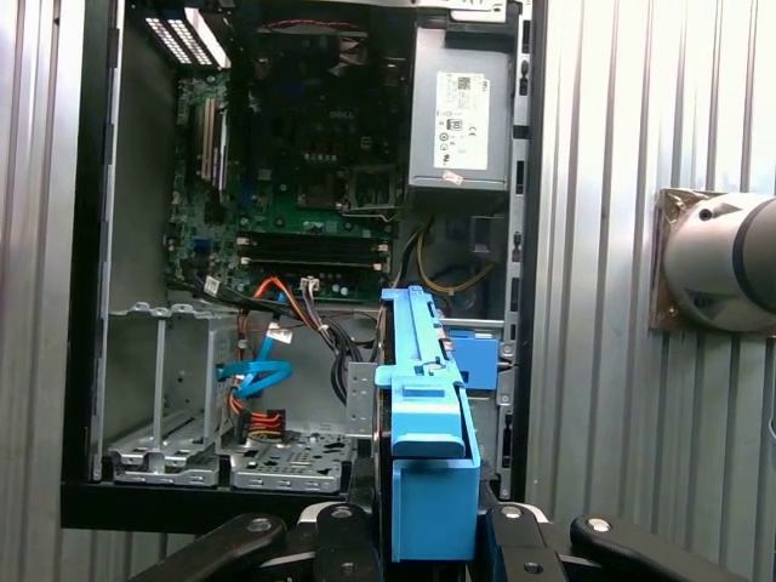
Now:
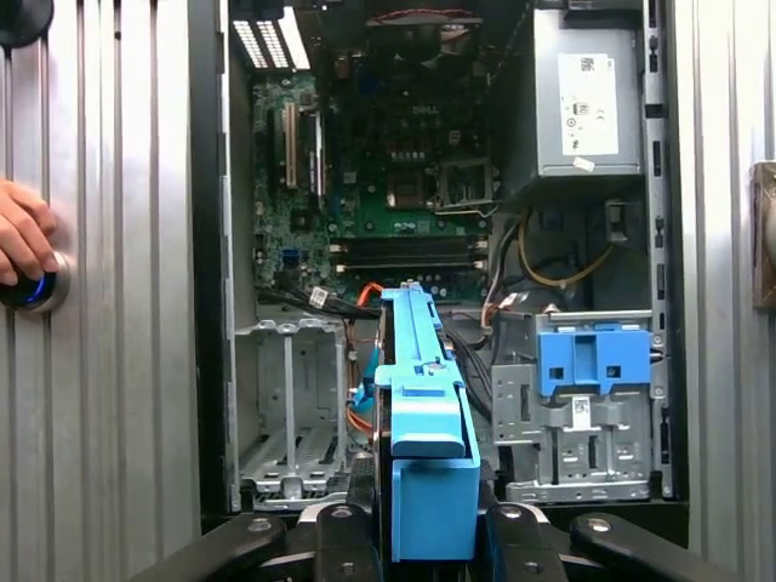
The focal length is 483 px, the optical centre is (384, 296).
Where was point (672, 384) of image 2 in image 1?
[517, 393]
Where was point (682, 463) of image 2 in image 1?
[520, 468]
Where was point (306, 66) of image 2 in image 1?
[228, 65]
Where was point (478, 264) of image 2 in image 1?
[376, 267]
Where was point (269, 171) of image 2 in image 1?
[187, 163]
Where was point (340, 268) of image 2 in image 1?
[244, 260]
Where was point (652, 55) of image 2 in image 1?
[523, 79]
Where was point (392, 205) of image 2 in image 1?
[302, 204]
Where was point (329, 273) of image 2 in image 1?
[237, 264]
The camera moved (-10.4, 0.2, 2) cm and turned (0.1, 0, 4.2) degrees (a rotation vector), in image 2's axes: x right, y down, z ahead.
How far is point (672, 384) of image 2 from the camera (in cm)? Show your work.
In image 1: (517, 393)
Lens distortion: small
Without the rotation = (517, 393) rotated by (-0.1, 0, -4.2) degrees = (524, 384)
Disparity in x = 524 - 672 = -148 px
Pixels from centre = 524 - 384 = 140 px
Depth = (focal length * move right - pixels from centre * move ahead) / disparity = (483 * (-10.4) - 140 * 2) / (-148) = (-5023.2 - 280) / (-148) = -5303.2 / (-148) = 35.8 cm
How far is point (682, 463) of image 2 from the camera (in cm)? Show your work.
In image 1: (520, 468)
Lens distortion: small
Without the rotation = (520, 468) rotated by (-0.1, 0, -4.2) degrees = (532, 459)
Disparity in x = 532 - 682 = -150 px
Pixels from centre = 532 - 384 = 148 px
Depth = (focal length * move right - pixels from centre * move ahead) / disparity = (483 * (-10.4) - 148 * 2) / (-150) = (-5023.2 - 296) / (-150) = -5319.2 / (-150) = 35.5 cm
